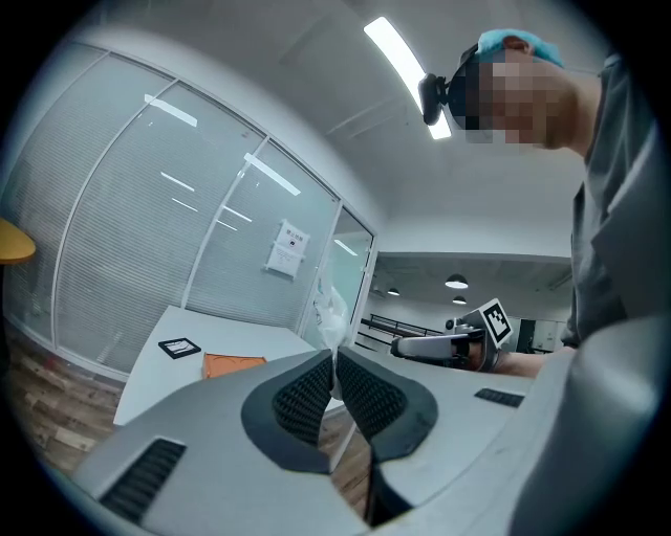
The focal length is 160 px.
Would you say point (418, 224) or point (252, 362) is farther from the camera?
point (418, 224)

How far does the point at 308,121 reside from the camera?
1.497m

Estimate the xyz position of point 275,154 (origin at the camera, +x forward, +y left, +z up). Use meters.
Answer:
(1.283, 0.571, 1.089)

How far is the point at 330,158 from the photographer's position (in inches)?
69.56

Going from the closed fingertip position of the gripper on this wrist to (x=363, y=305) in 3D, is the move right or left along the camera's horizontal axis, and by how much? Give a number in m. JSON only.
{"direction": "right", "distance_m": 0.433}

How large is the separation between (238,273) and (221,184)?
2.387ft

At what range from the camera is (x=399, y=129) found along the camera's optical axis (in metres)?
1.770

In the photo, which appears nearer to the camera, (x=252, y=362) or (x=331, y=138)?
(x=252, y=362)

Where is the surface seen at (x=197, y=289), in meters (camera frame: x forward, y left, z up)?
(0.942, 1.002, -0.164)

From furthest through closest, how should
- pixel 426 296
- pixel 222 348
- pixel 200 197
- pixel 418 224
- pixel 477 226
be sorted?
pixel 426 296 → pixel 418 224 → pixel 477 226 → pixel 200 197 → pixel 222 348

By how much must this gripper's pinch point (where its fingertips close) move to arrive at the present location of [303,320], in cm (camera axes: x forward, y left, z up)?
(150.8, 33.8, -52.1)

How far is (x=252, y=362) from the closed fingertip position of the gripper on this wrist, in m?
0.616

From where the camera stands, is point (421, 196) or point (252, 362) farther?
point (421, 196)

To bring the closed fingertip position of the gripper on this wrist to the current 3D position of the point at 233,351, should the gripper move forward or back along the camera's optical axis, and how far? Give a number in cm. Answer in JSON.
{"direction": "forward", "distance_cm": 54.5}

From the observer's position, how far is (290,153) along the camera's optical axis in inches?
53.61

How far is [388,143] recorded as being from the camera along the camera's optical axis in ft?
6.747

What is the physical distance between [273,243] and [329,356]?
1.402m

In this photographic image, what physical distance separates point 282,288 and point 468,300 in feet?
19.820

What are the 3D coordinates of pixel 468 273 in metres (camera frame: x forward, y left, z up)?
(4.249, -4.335, -0.216)

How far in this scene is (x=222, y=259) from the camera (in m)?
1.069

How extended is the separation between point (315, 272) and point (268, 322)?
0.700 meters

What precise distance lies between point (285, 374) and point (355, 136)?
113.68 inches

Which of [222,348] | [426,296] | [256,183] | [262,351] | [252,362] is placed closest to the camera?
[252,362]

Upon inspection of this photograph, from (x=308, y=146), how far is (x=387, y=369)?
6.798ft

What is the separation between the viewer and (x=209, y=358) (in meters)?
0.416

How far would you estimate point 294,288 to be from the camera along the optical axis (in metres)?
1.538

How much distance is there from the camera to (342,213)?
6.718 feet
